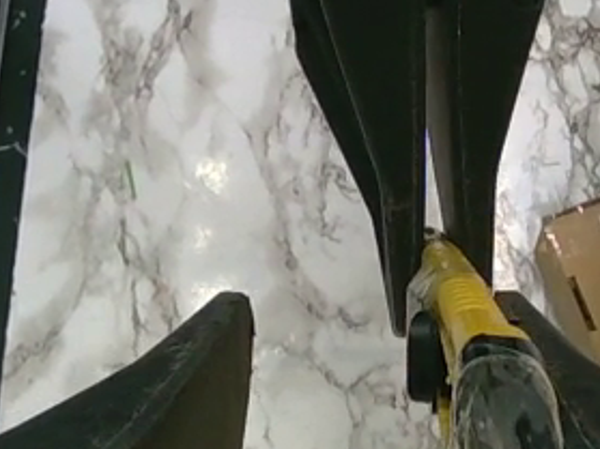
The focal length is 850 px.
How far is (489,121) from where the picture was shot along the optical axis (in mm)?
156

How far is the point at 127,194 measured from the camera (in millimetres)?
543

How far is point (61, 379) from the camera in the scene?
51.0 cm

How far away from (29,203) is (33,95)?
7.8cm

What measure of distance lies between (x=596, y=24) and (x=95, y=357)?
1.214 feet

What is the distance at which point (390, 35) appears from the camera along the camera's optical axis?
145mm

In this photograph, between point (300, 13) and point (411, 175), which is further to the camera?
point (300, 13)

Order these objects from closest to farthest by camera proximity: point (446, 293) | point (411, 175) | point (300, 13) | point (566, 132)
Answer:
point (446, 293), point (411, 175), point (300, 13), point (566, 132)

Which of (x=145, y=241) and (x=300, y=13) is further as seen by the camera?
(x=145, y=241)

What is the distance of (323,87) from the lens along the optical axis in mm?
196

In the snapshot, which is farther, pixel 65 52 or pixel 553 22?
pixel 65 52

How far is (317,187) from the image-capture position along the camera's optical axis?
51.9 centimetres

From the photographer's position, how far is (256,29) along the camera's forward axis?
567mm

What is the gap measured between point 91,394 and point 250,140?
440 millimetres

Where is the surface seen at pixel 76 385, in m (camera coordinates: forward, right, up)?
(0.507, -0.127, -0.093)

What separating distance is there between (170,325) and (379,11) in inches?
15.27

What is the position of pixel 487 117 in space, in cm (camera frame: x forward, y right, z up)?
(15.6, 3.5, 2.0)

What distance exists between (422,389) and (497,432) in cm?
4.6

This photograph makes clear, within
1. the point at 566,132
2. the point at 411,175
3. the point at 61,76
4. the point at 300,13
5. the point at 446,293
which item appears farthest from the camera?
the point at 61,76

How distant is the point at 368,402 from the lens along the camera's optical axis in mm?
469

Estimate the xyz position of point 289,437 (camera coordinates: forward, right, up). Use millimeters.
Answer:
(472, -5, -117)

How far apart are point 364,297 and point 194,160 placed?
0.465ft

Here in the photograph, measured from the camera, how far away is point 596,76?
509 mm
